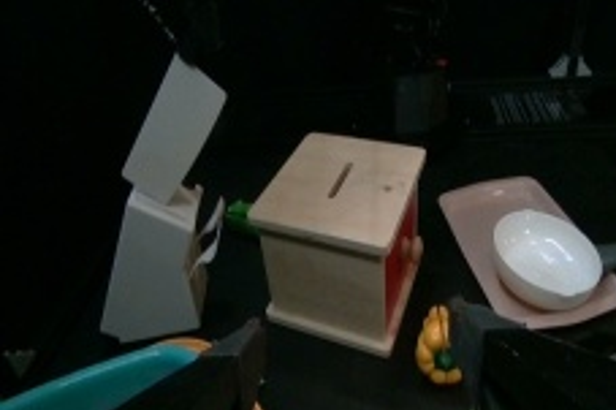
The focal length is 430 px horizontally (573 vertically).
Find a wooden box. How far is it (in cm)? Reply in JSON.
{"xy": [337, 226], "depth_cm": 36.1}
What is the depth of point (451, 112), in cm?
66.5
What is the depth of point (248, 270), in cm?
49.2
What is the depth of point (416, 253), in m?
0.452
